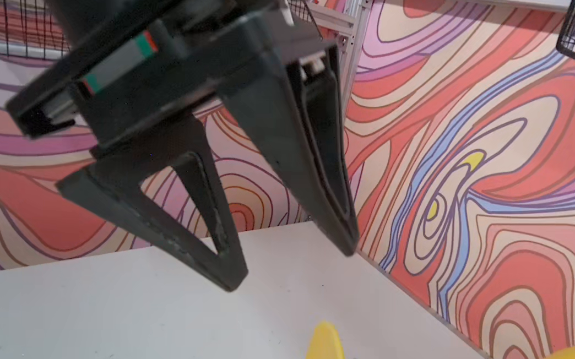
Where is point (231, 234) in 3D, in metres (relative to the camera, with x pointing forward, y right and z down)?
(0.180, -0.025, 0.024)

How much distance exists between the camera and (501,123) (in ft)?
1.660

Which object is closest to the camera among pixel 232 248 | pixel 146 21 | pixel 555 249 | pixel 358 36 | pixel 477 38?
pixel 146 21

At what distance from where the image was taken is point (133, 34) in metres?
0.111

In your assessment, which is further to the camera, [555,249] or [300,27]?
[555,249]

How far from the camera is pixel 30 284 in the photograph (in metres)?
0.491

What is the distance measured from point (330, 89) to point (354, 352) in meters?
0.400

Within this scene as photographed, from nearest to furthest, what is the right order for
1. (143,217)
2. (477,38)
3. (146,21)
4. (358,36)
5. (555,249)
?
(146,21) < (143,217) < (555,249) < (477,38) < (358,36)

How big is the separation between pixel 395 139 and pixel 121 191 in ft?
1.922

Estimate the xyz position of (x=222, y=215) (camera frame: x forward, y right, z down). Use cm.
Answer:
(18.0, -2.9, 1.6)

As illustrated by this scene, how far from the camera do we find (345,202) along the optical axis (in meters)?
0.147

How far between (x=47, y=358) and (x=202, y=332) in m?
0.147

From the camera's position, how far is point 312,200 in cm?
12.6

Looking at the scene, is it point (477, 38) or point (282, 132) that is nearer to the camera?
point (282, 132)

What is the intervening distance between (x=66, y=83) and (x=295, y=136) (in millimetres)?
73

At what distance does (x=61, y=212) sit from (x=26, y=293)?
135 millimetres

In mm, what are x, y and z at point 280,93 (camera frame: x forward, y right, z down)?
(104, -1, -22)

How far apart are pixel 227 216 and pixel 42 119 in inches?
3.05

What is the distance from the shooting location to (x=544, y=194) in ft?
1.502

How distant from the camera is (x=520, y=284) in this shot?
19.04 inches

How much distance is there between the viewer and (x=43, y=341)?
41.9cm

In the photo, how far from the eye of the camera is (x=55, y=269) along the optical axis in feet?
1.713

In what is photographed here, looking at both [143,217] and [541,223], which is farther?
[541,223]
